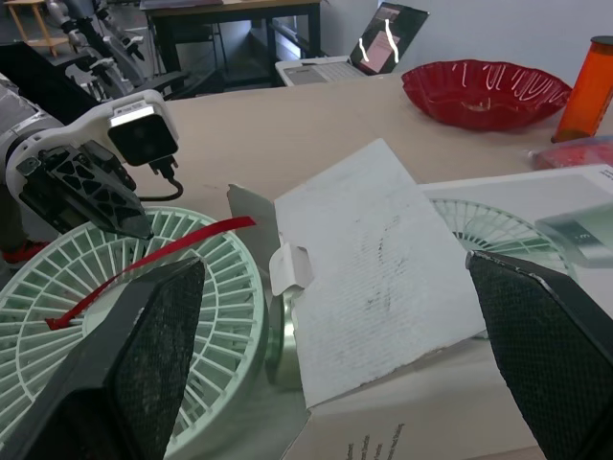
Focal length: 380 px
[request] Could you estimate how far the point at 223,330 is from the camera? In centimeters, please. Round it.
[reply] 19 centimeters
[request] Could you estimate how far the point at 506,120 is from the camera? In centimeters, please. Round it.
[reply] 48 centimeters
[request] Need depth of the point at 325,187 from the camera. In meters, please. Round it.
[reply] 0.22 meters
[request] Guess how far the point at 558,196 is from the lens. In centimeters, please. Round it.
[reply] 24 centimeters
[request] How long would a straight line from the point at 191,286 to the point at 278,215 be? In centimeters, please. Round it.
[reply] 13 centimeters
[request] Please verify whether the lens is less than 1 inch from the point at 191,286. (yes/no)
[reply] no
